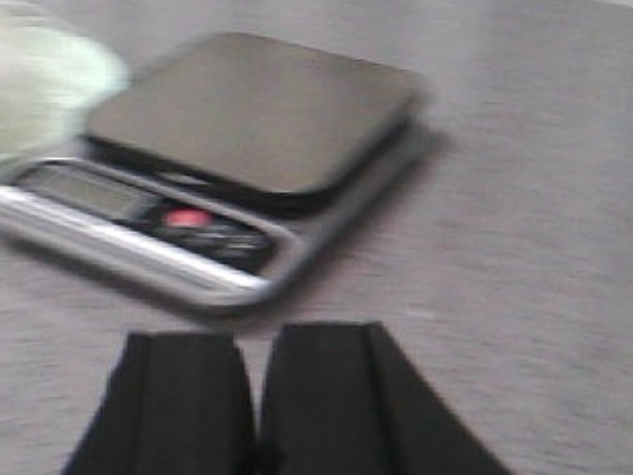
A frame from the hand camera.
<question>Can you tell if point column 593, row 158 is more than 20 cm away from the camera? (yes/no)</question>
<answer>yes</answer>
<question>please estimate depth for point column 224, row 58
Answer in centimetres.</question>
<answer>53.1 cm</answer>
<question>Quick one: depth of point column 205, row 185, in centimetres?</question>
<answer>43.5 cm</answer>
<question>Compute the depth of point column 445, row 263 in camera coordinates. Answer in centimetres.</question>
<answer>44.4 cm</answer>
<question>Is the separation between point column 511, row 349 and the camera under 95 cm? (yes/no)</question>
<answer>yes</answer>
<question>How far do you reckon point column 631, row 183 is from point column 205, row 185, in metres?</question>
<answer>0.215 m</answer>
